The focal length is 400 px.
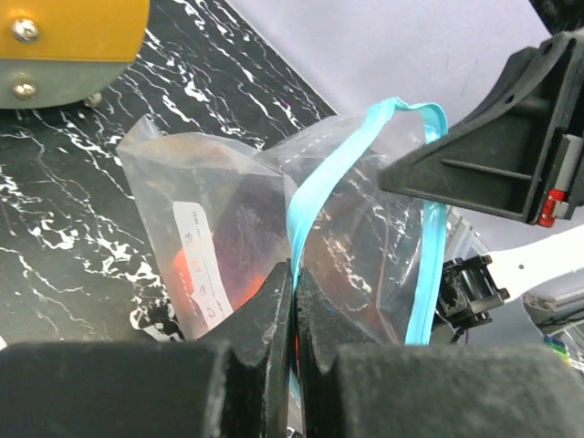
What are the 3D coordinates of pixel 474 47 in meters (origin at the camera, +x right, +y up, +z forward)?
(0.290, 0.271, 0.618)

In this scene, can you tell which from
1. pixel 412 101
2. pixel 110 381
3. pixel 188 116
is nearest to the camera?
pixel 110 381

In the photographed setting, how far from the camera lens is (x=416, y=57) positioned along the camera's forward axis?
2.211 feet

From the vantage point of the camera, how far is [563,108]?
200 millimetres

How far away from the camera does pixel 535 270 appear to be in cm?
46.6

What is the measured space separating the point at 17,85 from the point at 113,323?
0.260m

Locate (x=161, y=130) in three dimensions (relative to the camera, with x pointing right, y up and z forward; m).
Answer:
(-0.175, 0.119, 0.534)

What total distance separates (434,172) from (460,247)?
23.01 inches

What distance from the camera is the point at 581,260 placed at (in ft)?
1.480

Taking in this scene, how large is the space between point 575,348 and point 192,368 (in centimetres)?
93.8

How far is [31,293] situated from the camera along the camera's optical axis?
37.0 centimetres

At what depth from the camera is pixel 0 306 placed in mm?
354

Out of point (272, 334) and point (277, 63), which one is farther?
point (277, 63)

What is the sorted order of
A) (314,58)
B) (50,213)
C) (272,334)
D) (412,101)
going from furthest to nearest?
(314,58) → (412,101) → (50,213) → (272,334)

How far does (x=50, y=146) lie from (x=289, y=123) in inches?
14.27

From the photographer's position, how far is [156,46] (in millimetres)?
611

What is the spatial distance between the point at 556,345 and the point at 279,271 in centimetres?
80.9

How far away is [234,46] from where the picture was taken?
27.91 inches

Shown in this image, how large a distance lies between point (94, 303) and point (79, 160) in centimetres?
17.4

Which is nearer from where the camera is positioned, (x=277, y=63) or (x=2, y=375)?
(x=2, y=375)

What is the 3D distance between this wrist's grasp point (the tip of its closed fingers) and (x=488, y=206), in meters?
0.135

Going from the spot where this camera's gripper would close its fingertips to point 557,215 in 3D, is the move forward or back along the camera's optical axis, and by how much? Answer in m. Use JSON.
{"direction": "forward", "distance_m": 0.055}

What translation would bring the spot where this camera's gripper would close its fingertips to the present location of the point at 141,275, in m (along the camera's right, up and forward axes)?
(-0.163, -0.041, 0.281)

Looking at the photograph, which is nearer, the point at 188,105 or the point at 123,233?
the point at 123,233

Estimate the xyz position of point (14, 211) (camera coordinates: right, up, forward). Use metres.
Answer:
(-0.280, 0.008, 0.398)

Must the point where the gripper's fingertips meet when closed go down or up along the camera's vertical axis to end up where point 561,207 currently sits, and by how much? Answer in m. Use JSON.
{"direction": "up", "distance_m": 0.026}

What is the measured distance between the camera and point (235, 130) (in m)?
0.606
